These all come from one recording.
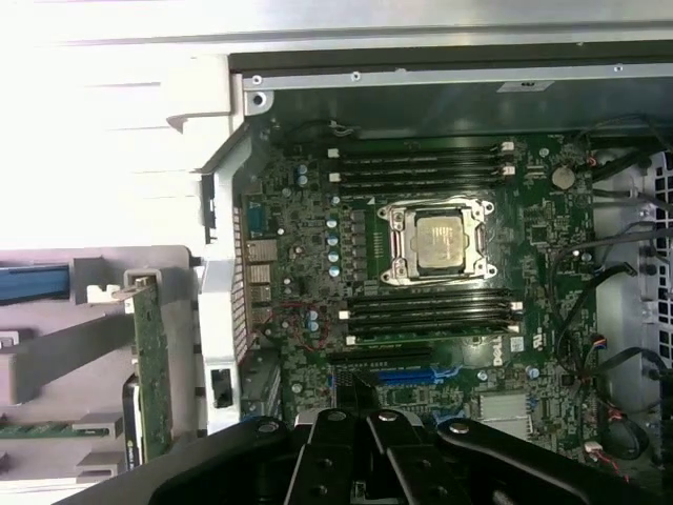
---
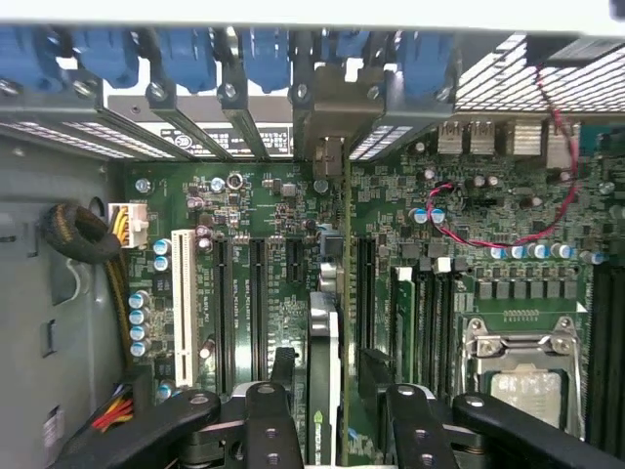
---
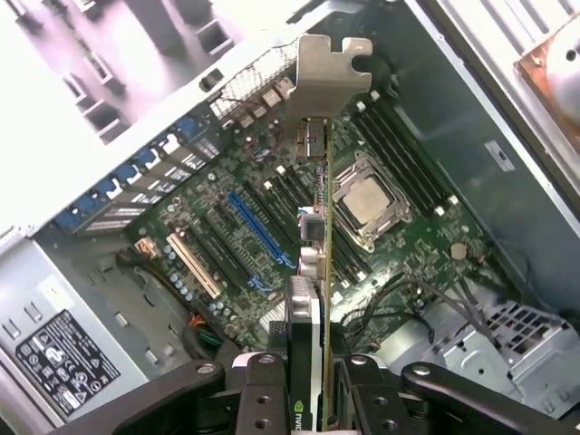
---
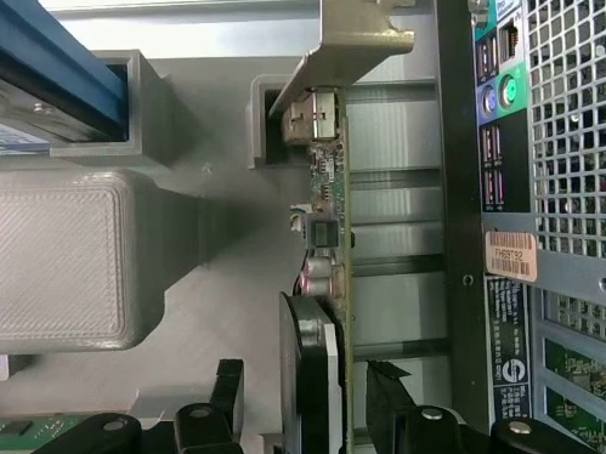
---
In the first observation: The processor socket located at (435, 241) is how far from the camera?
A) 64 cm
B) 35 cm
B
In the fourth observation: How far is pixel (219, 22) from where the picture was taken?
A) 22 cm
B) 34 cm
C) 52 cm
A
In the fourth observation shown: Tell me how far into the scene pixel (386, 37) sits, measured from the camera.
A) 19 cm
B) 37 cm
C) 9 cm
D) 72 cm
C
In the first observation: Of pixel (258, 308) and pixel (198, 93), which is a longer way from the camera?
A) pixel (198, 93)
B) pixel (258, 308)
B
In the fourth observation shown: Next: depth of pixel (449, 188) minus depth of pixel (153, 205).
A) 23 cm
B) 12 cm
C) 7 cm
B
